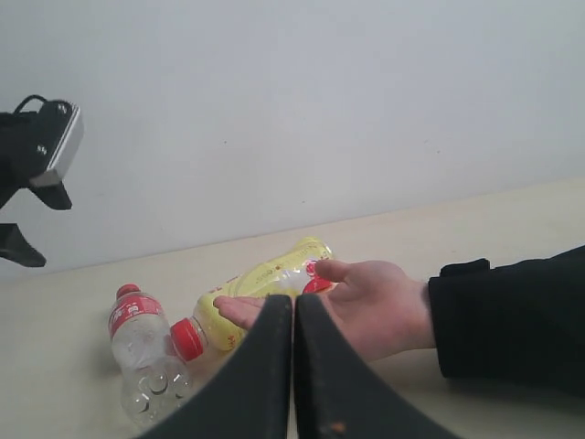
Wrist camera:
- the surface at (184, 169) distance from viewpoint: 70.0 cm
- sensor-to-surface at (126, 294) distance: 53.6 cm
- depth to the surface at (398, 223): 64.3 cm
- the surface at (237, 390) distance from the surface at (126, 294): 50.5 cm
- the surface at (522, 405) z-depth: 33.7 cm
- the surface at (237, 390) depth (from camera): 7.3 cm
